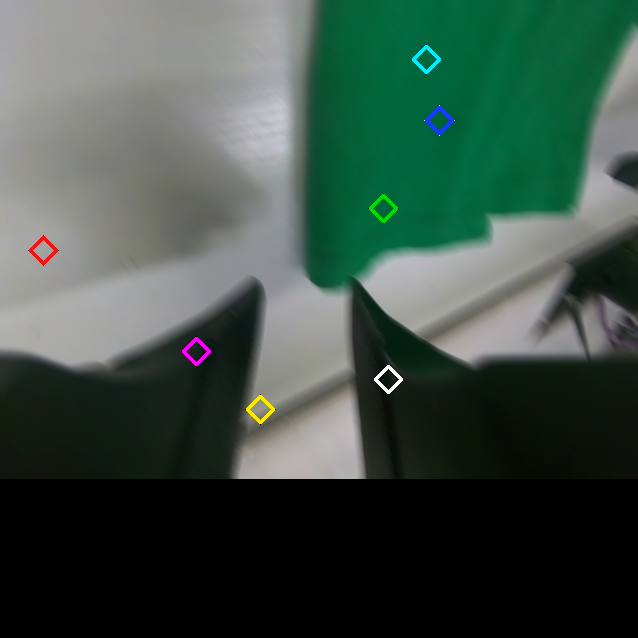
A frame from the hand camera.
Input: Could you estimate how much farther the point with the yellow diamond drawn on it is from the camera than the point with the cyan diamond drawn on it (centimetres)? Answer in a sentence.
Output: From the camera, the point with the yellow diamond drawn on it is more distant than the point with the cyan diamond drawn on it by 8.8 centimeters.
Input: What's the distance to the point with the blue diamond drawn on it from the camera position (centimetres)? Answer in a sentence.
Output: The distance from the camera to the point with the blue diamond drawn on it is 17.8 centimeters.
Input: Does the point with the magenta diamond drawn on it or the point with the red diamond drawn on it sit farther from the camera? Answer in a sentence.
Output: In terms of distance to the camera, between the point with the magenta diamond drawn on it and the point with the red diamond drawn on it the larger belongs to the point with the red diamond drawn on it.
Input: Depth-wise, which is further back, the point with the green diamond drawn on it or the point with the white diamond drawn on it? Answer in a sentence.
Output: In terms of distance to the camera, between the point with the green diamond drawn on it and the point with the white diamond drawn on it the larger belongs to the point with the green diamond drawn on it.
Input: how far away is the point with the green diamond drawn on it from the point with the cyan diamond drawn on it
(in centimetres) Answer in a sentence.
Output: The point with the cyan diamond drawn on it and the point with the green diamond drawn on it are 6.7 centimeters apart.
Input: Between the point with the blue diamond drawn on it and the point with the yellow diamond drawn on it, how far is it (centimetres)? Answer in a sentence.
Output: Going straight from the point with the yellow diamond drawn on it to the point with the blue diamond drawn on it covers 19.6 centimeters.
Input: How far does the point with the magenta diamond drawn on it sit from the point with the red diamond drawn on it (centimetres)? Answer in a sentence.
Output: The estimated distance from the point with the magenta diamond drawn on it to the point with the red diamond drawn on it is 7.8 centimeters.
